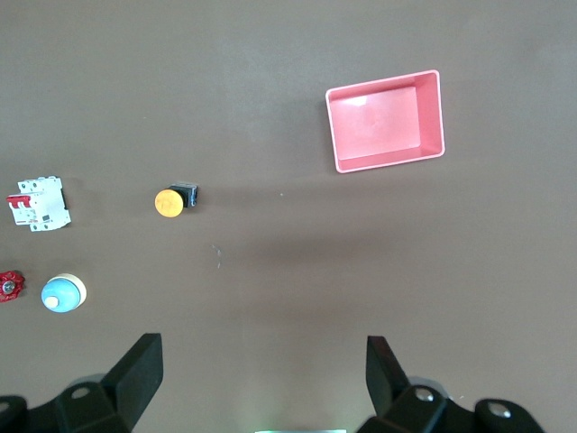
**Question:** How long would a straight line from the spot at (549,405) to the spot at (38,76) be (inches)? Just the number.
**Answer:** 40.0

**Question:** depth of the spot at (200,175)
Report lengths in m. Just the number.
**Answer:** 0.545

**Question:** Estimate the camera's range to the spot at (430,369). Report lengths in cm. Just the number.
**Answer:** 61.7

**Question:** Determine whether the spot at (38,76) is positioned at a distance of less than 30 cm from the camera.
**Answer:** nope

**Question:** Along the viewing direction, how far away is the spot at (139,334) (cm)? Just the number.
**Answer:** 61.8

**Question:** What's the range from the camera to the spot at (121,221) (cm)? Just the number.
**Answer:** 56.7

